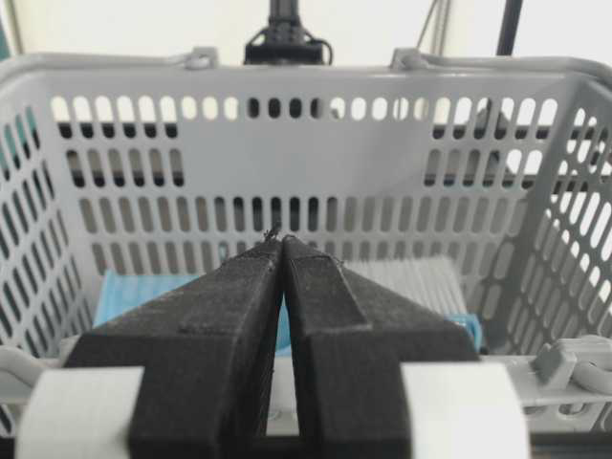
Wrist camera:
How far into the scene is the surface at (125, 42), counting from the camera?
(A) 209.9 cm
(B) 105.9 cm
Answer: B
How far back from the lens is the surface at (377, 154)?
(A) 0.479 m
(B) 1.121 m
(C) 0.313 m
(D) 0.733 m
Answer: A
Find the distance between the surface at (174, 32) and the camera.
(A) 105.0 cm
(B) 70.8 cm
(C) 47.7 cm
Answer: A
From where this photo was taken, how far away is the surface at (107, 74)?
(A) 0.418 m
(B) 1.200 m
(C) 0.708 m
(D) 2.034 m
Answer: A
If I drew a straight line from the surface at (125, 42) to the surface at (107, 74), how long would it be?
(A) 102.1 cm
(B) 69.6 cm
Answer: B
